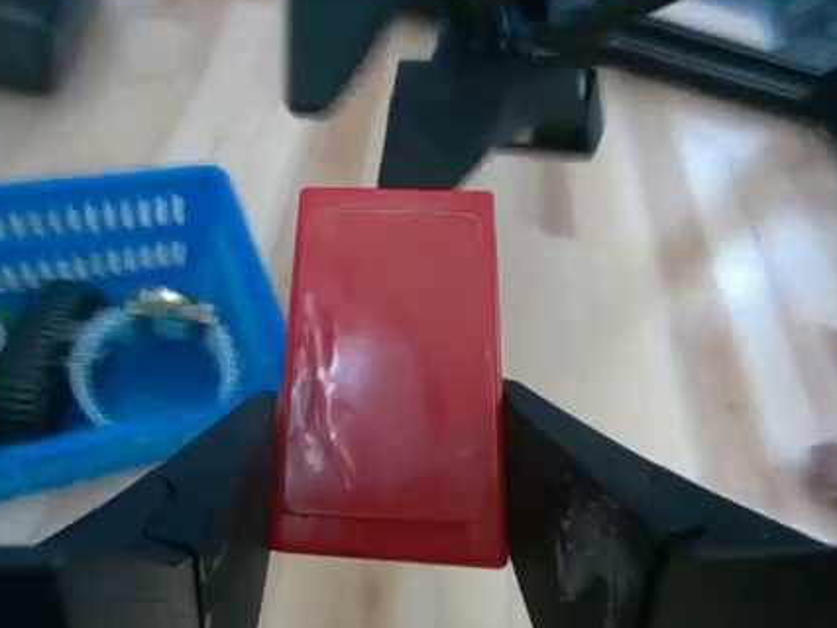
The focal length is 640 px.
[request] Does the red block at pixel [391, 424] measure less than 1.6 cm from side to side?
A. Yes
B. No
[reply] B.
[request] The red block at pixel [391, 424] length?
A. 6.0 cm
B. 1.6 cm
C. 3.1 cm
D. 11.5 cm
[reply] A.
[request] How far into the scene is the red block at pixel [391, 424], counting from the camera?
A. 2.5 cm
B. 9.6 cm
C. 4.9 cm
[reply] B.
[request] Distance between the blue tray at pixel [130, 230] and the red block at pixel [391, 424] please
A. 14.4 cm
B. 20.4 cm
[reply] B.
